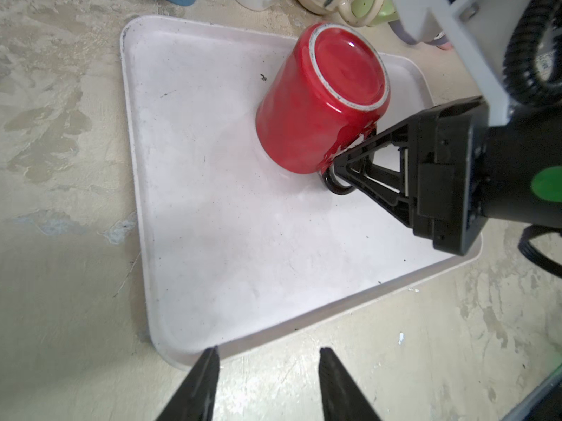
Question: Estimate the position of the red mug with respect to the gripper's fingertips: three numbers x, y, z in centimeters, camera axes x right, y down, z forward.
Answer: (2.7, -10.5, 7.0)

